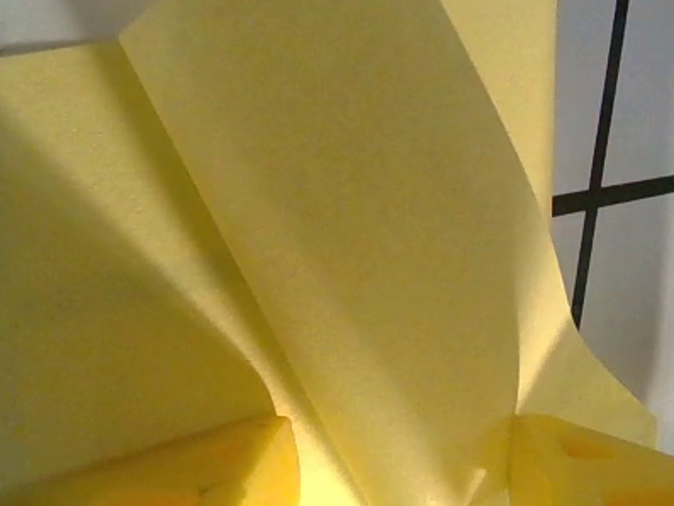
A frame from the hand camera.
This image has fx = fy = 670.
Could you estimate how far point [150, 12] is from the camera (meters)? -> 0.066
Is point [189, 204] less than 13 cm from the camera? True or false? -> true
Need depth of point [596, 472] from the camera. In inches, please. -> 2.9
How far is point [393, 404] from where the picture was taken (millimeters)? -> 88
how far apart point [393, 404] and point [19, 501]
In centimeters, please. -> 4.3
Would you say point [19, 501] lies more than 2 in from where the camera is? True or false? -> true
